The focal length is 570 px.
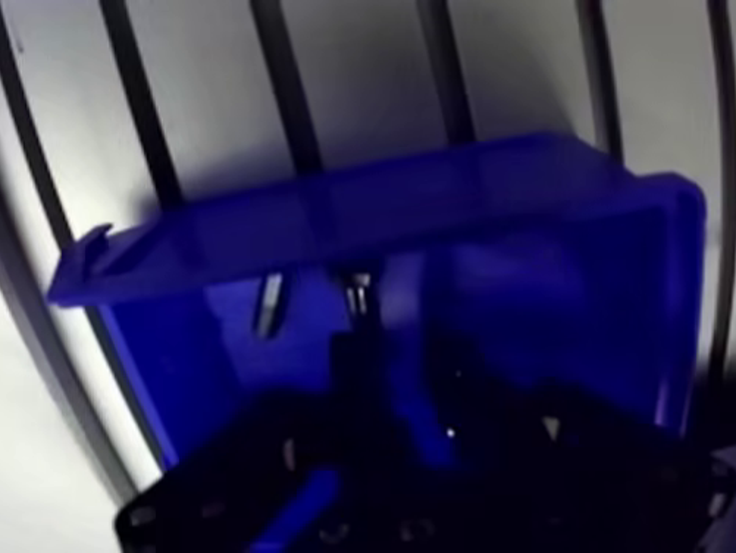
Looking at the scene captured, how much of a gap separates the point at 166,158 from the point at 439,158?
94 mm

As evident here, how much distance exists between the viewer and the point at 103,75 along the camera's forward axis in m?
0.17

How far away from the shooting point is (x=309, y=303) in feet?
0.65

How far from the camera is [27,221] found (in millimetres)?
191

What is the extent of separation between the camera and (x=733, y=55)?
6.10 inches

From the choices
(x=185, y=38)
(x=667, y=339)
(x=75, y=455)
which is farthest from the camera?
(x=75, y=455)

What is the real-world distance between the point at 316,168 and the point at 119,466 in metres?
0.17

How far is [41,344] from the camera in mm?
204

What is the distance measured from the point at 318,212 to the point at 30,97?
4.82 inches

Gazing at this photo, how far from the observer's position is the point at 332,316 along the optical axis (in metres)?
0.20

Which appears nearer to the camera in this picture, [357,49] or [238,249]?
[238,249]

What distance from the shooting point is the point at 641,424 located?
0.389 ft

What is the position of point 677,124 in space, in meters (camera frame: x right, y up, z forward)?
(0.107, 0.051, 0.167)

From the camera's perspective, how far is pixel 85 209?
0.19m

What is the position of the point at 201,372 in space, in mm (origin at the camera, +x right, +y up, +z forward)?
(-60, -35, 196)

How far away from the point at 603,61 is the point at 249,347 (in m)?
0.16

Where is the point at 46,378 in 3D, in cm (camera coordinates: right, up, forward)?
(-13.5, -4.4, 20.7)

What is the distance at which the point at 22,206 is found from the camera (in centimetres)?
18.9

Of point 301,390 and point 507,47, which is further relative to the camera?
point 301,390

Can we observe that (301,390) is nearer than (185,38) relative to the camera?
No

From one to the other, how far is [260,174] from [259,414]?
3.46 inches

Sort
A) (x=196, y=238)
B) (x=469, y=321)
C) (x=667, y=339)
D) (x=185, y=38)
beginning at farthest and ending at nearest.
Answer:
1. (x=469, y=321)
2. (x=185, y=38)
3. (x=196, y=238)
4. (x=667, y=339)

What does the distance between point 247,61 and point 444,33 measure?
63mm
